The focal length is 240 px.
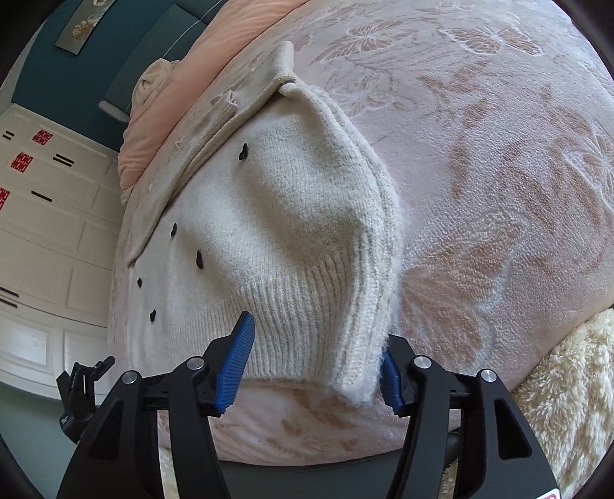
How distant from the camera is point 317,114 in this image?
0.162 meters

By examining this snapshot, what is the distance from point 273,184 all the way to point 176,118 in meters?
0.912

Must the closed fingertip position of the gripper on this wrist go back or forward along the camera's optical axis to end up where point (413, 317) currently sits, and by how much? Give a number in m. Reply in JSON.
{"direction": "back", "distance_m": 0.023}

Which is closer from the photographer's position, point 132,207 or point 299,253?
point 299,253

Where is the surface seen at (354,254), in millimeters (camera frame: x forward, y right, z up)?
(113, 22, 2)

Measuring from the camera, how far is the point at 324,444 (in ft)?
0.396

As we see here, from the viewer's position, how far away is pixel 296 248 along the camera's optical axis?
0.464ft

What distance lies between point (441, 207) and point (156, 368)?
333mm

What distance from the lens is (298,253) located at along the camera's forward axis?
14.0cm

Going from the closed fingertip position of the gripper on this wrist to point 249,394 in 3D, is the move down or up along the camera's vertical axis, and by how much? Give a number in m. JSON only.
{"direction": "down", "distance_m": 0.065}

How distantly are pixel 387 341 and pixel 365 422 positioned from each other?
0.059m

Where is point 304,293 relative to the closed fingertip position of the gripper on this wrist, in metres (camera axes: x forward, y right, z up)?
(0.000, -0.003, 0.017)

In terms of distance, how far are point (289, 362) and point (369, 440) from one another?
2.76 inches

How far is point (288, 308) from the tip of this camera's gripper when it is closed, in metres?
0.015

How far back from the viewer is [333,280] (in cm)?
11.9

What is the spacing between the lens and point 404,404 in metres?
0.061

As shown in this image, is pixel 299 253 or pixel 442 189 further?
pixel 299 253

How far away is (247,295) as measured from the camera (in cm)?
15.4

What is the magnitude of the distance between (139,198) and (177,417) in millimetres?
892

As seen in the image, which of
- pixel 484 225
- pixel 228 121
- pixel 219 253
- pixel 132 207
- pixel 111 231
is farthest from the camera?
pixel 111 231

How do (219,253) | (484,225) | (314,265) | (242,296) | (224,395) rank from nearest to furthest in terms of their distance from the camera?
(224,395) < (484,225) < (314,265) < (242,296) < (219,253)

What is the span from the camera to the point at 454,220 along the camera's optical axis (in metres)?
0.104

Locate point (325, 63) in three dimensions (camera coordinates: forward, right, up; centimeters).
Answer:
(22.6, 2.2, 24.7)

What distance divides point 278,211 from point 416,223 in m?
0.090

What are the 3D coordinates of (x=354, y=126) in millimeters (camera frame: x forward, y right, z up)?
(151, 33, 95)

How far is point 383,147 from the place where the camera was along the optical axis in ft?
0.462

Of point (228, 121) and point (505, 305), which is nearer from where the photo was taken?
point (505, 305)
